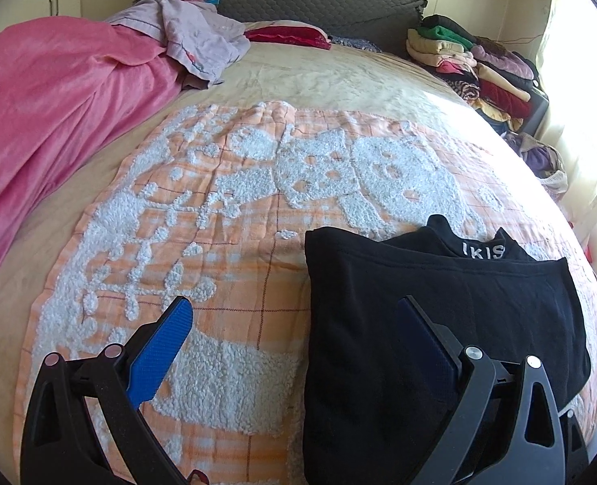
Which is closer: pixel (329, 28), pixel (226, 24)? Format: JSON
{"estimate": "pixel (226, 24)"}
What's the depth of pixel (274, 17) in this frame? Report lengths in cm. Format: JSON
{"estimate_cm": 117.0}
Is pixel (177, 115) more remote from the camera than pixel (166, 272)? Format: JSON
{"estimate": true}
